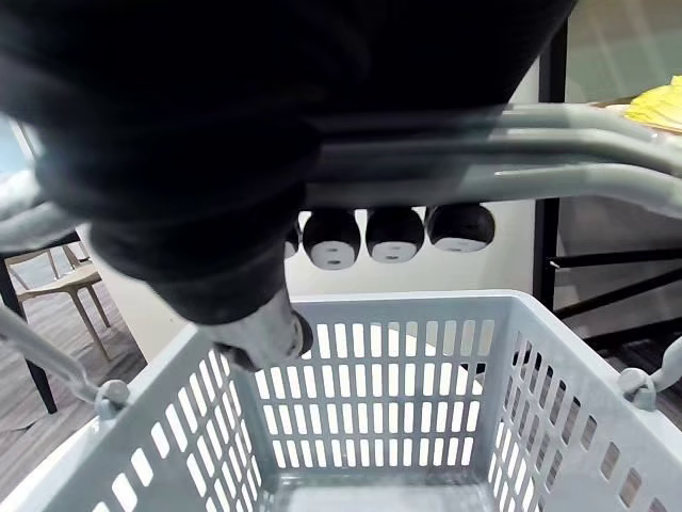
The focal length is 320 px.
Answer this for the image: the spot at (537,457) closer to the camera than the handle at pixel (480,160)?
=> No
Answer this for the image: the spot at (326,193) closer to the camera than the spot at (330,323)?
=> Yes
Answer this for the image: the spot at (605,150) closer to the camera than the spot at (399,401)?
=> Yes
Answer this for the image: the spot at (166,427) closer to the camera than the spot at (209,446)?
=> Yes
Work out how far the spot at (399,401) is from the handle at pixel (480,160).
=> About 26.3 cm.
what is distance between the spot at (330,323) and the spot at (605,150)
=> roughly 21.9 cm
